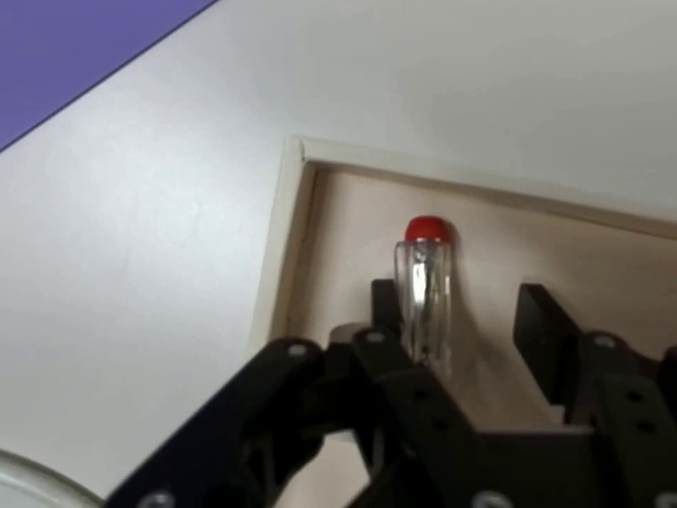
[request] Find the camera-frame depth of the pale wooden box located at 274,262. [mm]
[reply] Maybe 183 mm.
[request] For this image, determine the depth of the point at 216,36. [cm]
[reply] The camera is 18.6 cm from the point at 216,36.
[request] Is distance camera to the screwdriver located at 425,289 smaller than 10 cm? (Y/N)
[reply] N
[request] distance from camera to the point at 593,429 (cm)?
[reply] The depth is 9.5 cm.
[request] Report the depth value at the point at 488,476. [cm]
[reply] Roughly 7.3 cm.
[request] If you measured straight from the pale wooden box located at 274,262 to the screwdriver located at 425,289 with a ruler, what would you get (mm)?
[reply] Around 54 mm.
